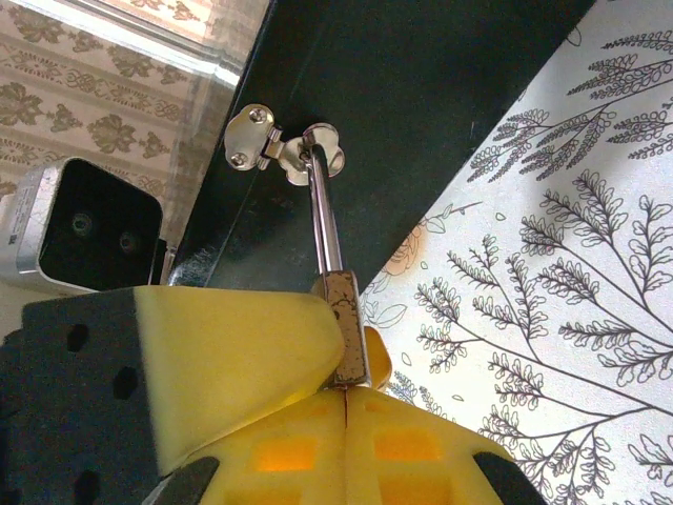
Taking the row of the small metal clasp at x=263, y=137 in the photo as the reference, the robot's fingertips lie below it.
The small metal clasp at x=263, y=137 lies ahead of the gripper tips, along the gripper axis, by 5.8 centimetres.
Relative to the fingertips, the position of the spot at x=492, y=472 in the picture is lower.
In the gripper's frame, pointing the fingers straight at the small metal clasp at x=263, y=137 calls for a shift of 2.4 centimetres left and 5.1 centimetres up.
